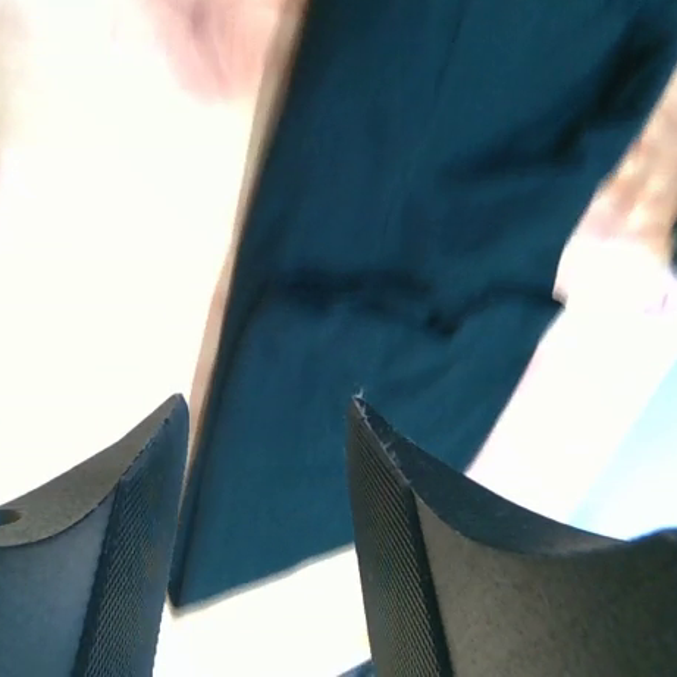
Need depth of the dark cloth @ (463, 105) from the camera. Give it in cm. Roughly 27.0 cm.
Is the target, the dark cloth @ (463, 105), left or right of where the fingers are? Right.
